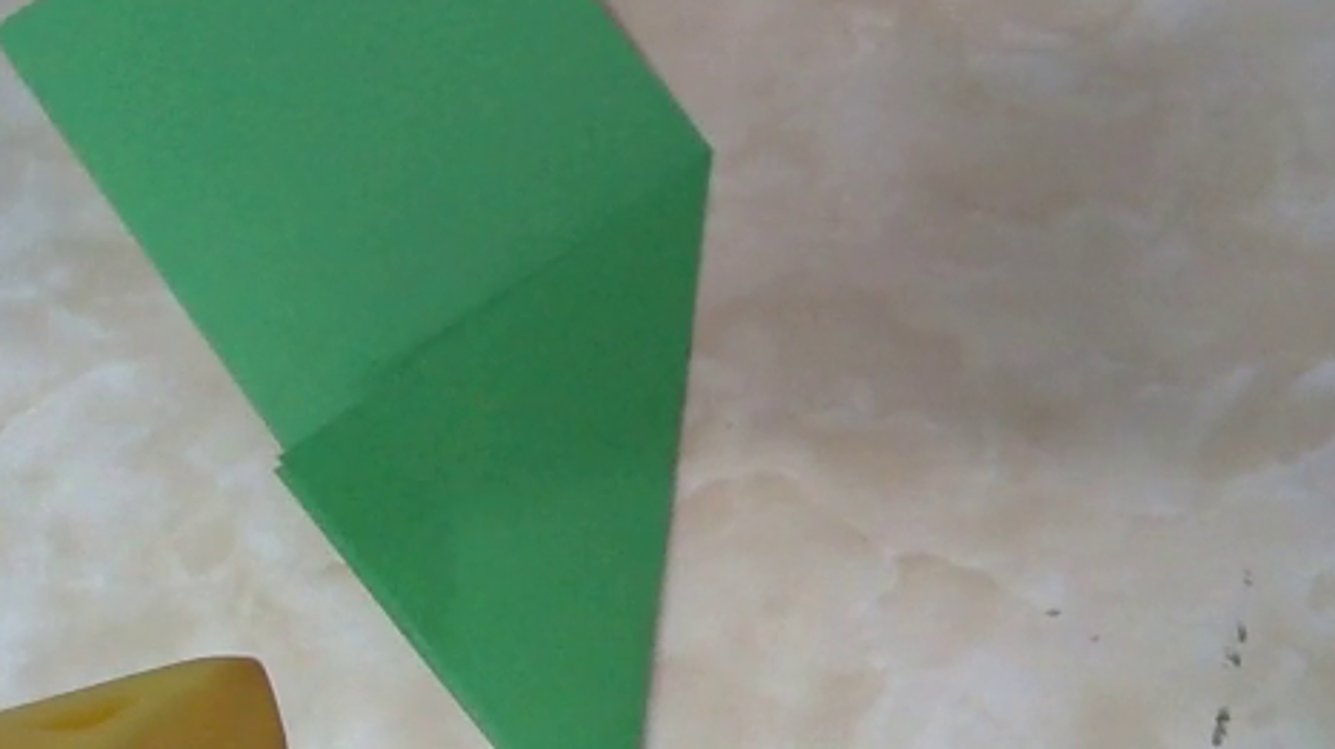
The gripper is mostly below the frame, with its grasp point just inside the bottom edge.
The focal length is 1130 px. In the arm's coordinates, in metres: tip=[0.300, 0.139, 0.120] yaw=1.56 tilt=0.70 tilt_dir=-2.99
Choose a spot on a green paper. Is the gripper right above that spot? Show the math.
Green paper: at (367, 121)
Where the gripper would land: (916, 634)
Gap right in the image ≈ -0.103 m
Gap up in the image ≈ 0.096 m
Image right, in the arm's axes = (cos(yaw), sin(yaw)) = (cos(1.56), sin(1.56)) = (0.011, 1.000)
Image up, in the arm's axes = (-sin(yaw), cos(yaw)) = (-1.000, 0.011)
Move = gap right × image right + gap up × image up = -0.103 × (0.011, 1.000) + 0.096 × (-1.000, 0.011) = (-0.097, -0.102) m
Goal = tip + move = (0.300, 0.139) + (-0.097, -0.102) = (0.203, 0.037) m
Distance to move = √((-0.097)² + (-0.102)²) = 0.141 m
Lined up (within 0.02 m)? 0.141 ≥ 0.02, so no
